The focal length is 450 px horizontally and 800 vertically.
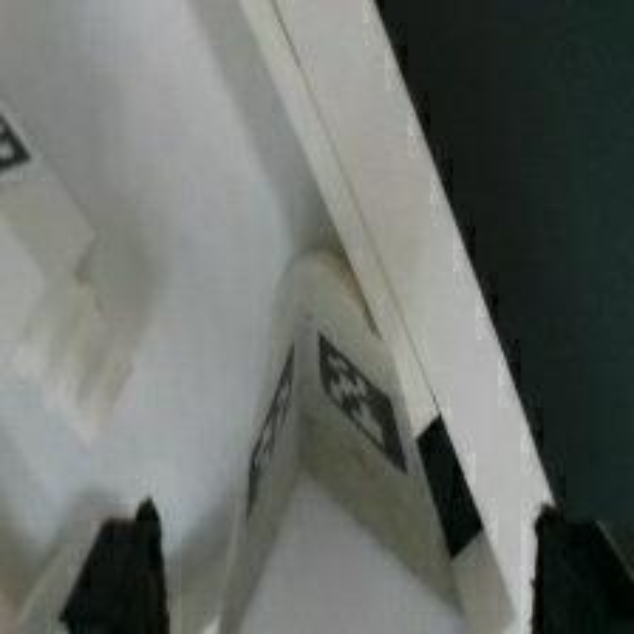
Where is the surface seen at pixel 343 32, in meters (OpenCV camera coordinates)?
(0.006, -0.040, 0.113)

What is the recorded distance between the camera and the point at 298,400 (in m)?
0.082

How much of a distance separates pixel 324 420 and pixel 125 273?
9.7 centimetres

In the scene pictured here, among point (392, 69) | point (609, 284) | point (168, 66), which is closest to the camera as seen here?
point (392, 69)

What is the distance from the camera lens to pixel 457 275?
0.125 meters

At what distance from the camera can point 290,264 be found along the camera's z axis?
15.1cm

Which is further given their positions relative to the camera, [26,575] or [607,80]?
[26,575]

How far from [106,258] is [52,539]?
67 mm

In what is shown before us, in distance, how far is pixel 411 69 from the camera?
5.64 inches

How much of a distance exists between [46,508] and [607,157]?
0.210 m

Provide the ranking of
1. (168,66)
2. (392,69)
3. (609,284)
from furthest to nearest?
(609,284) > (168,66) > (392,69)

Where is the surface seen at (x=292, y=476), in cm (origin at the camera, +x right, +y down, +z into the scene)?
(-0.4, 1.4, 6.9)

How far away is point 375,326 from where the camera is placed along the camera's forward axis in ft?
0.439

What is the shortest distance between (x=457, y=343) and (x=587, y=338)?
67 millimetres

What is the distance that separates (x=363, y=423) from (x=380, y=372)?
26mm

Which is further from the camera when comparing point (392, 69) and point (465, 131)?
point (465, 131)

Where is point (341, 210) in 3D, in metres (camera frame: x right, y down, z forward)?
(0.005, -0.016, 0.122)

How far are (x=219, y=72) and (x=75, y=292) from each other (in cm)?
5.7

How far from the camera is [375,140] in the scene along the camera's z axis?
118mm

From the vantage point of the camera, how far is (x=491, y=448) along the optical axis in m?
0.135

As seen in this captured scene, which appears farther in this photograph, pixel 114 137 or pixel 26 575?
pixel 26 575

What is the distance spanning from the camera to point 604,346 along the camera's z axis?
6.45 inches

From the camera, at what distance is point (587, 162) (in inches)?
5.94
